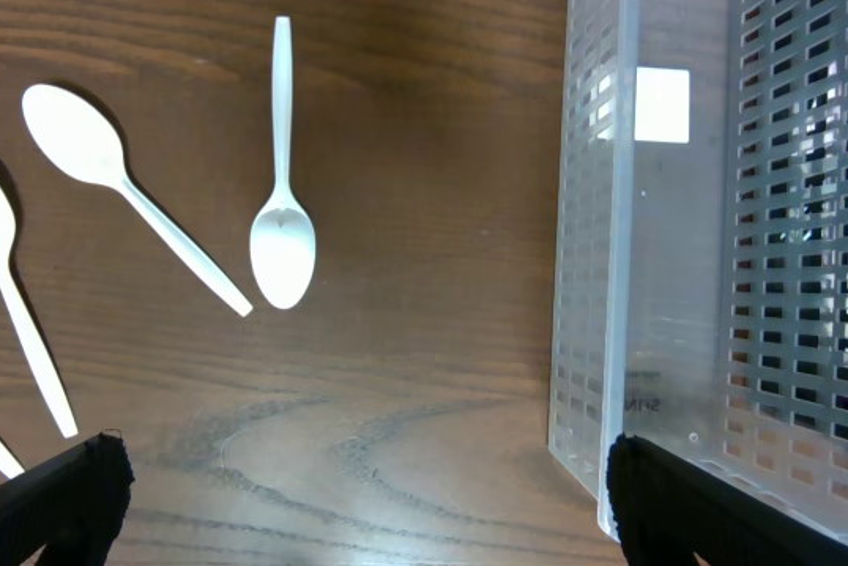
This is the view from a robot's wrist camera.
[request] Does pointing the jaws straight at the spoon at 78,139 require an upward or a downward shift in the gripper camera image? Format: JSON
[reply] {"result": "up"}
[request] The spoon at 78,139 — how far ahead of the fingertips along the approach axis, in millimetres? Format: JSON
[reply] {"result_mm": 222}
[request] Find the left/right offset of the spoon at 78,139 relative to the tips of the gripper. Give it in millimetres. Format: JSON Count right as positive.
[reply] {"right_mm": -161}
